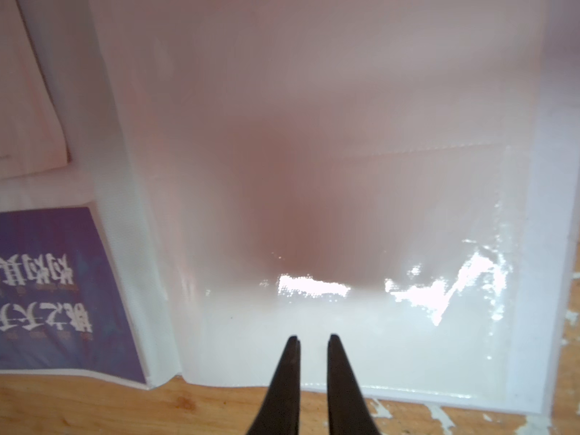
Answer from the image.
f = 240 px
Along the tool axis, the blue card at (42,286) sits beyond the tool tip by 5.6 cm.
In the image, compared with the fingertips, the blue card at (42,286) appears higher.
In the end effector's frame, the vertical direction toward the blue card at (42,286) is down.
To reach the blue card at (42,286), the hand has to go left.
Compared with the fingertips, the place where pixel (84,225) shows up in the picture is higher.
